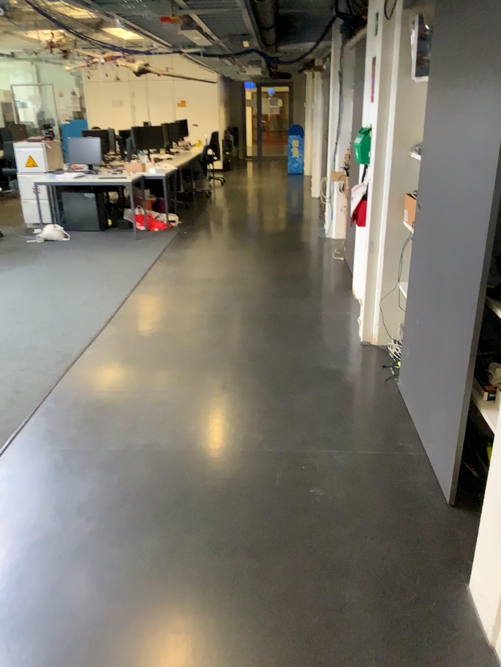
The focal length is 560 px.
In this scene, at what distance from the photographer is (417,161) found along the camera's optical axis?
2666 millimetres

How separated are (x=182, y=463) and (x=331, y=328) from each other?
1.85m

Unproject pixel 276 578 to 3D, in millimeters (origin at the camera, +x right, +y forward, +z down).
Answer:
(95, 1947, 884)

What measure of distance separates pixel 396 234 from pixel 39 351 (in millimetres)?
2447

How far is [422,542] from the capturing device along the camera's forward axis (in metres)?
2.09

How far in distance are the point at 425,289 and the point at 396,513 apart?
3.31 feet

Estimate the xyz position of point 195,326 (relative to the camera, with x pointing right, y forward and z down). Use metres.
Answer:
(-0.40, 4.18, 0.00)

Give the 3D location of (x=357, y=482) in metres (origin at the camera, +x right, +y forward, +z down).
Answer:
(0.47, 2.42, 0.68)

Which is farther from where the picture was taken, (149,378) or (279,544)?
(149,378)

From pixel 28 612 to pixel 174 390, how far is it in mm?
1556

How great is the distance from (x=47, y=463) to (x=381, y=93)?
2779mm

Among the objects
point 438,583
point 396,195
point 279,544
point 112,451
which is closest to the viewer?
point 438,583

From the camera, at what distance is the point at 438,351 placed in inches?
90.8

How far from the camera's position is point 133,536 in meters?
2.14

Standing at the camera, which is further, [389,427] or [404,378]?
[404,378]

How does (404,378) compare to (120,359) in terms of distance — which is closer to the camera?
(404,378)

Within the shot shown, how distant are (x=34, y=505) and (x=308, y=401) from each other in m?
1.48

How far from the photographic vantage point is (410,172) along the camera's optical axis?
2.88 metres

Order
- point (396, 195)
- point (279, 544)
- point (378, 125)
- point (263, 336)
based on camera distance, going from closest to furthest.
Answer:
1. point (279, 544)
2. point (396, 195)
3. point (378, 125)
4. point (263, 336)

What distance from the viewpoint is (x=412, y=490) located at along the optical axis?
7.75 ft

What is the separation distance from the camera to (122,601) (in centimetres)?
186

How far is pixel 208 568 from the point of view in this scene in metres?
2.00

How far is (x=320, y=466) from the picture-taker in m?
2.53
